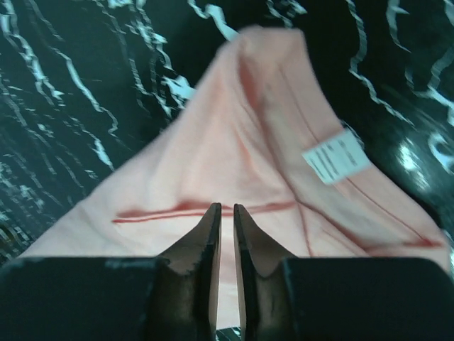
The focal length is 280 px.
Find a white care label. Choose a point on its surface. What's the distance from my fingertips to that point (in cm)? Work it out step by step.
Where the fingertips would meet: at (226, 209), depth ≈ 14.9 cm
White care label: at (339, 158), depth ≈ 17.9 cm
Forward = object depth - fingertip depth = 17.9 - 14.9 = 3.0 cm
Right of the fingertips ≈ 7.2 cm
Down from the fingertips ≈ -2.9 cm
Distance = √(forward² + right² + down²) = √(3.0² + 7.2² + (-2.9)²) = 8.3 cm
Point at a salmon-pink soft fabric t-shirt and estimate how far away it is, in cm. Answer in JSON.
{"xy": [259, 110], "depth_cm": 18.1}
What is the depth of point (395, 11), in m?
0.137
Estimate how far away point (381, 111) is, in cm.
16.0
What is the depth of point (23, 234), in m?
0.451
